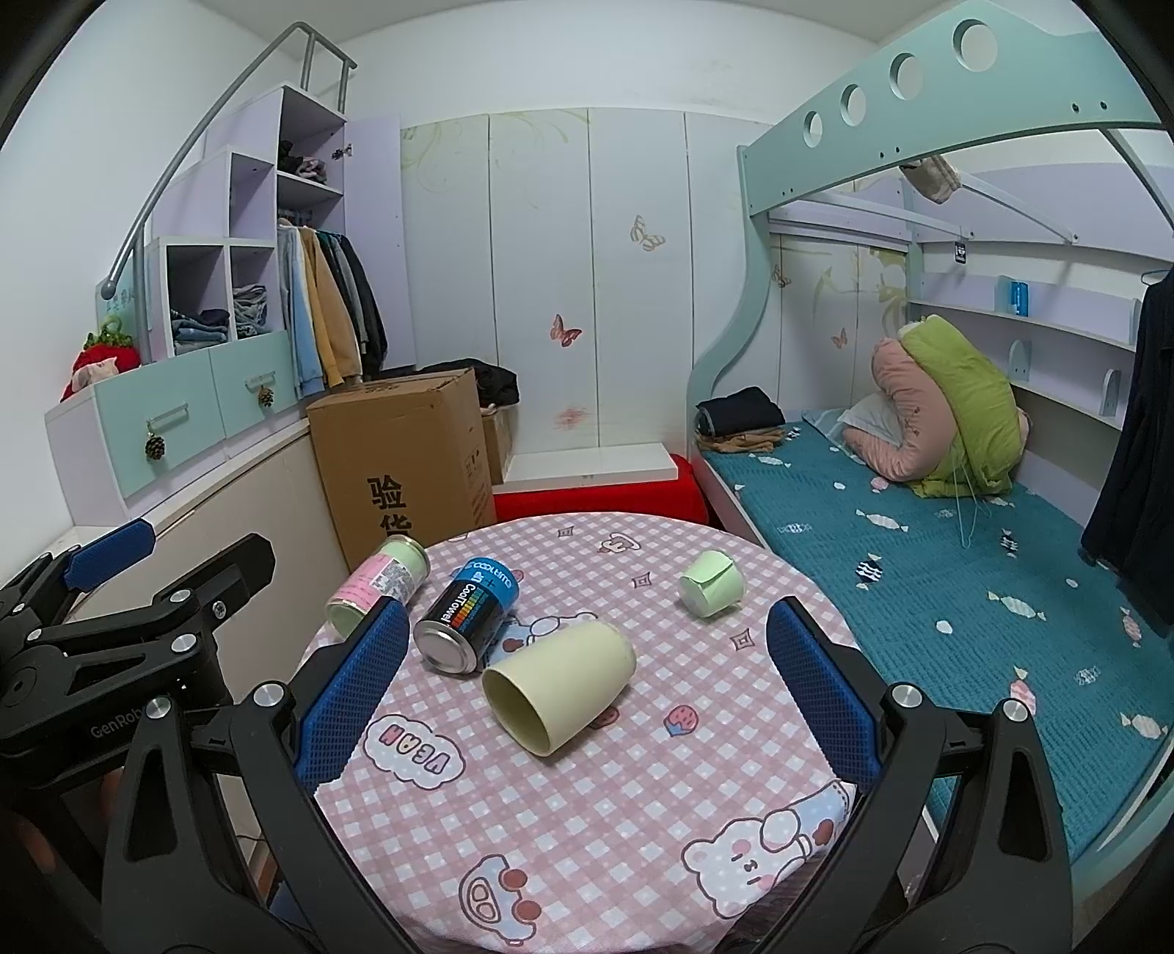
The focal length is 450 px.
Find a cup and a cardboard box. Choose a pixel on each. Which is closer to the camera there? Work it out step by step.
Cup: pixel (544, 693), depth ≈ 27.3 cm
Cardboard box: pixel (499, 425), depth ≈ 166.7 cm
Compare the depths: 27.3 < 166.7
Closer: cup
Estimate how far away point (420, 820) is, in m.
0.232
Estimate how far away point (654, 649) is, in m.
0.399
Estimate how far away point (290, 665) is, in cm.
91.0
